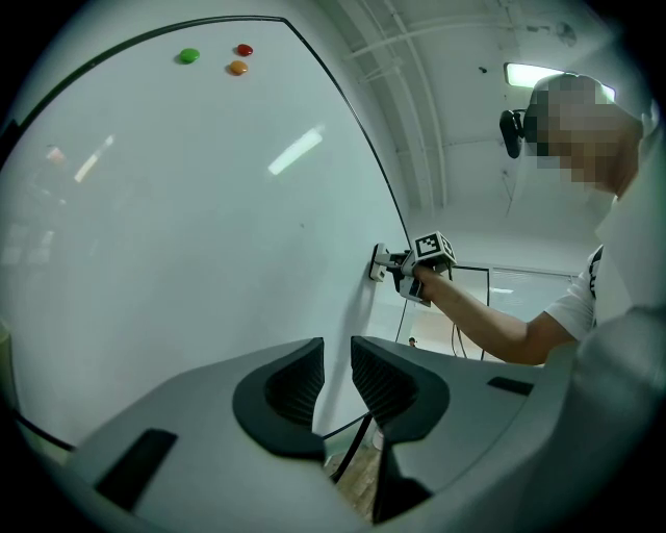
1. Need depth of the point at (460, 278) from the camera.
76.5 inches
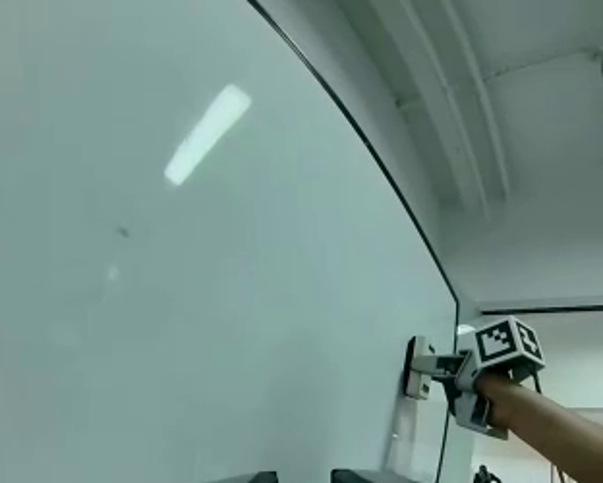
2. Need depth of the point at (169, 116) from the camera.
10.0 inches
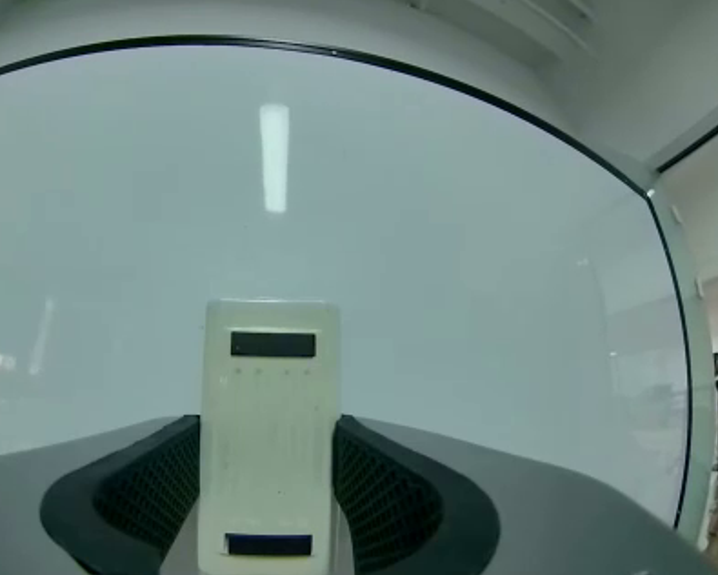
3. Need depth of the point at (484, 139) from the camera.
9.0 inches
